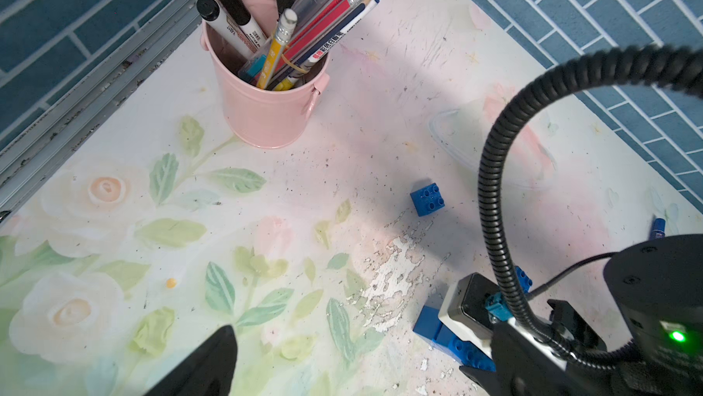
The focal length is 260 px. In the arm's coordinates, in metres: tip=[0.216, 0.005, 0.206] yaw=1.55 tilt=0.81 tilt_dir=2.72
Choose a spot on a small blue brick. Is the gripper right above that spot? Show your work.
Small blue brick: pixel (428, 200)
Going straight down, the gripper lands at: (292, 278)
Offset right in the image ≈ 0.162 m
Offset up in the image ≈ 0.084 m
Image right, in the arm's axes = (cos(yaw), sin(yaw)) = (cos(1.55), sin(1.55)) = (0.021, 1.000)
Image up, in the arm's axes = (-sin(yaw), cos(yaw)) = (-1.000, 0.021)
Move = offset right × image right + offset up × image up = 0.162 × (0.021, 1.000) + 0.084 × (-1.000, 0.021) = (-0.081, 0.164) m
Goal = tip + move = (0.216, 0.005) + (-0.081, 0.164) = (0.135, 0.169) m
Distance to move = √((-0.081)² + 0.164²) = 0.183 m
Lined up (within 0.02 m)? 0.183 ≥ 0.02, so no
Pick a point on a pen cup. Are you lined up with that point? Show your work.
Pen cup: pixel (267, 116)
Going straight down, the gripper lands at: (292, 278)
Offset right in the image ≈ -0.040 m
Offset up in the image ≈ 0.131 m
Image right, in the arm's axes = (cos(yaw), sin(yaw)) = (cos(1.55), sin(1.55)) = (0.021, 1.000)
Image up, in the arm's axes = (-sin(yaw), cos(yaw)) = (-1.000, 0.021)
Move = offset right × image right + offset up × image up = -0.040 × (0.021, 1.000) + 0.131 × (-1.000, 0.021) = (-0.132, -0.037) m
Goal = tip + move = (0.216, 0.005) + (-0.132, -0.037) = (0.084, -0.032) m
Distance to move = √((-0.132)² + (-0.037)²) = 0.137 m
Lined up (within 0.02 m)? 0.137 ≥ 0.02, so no
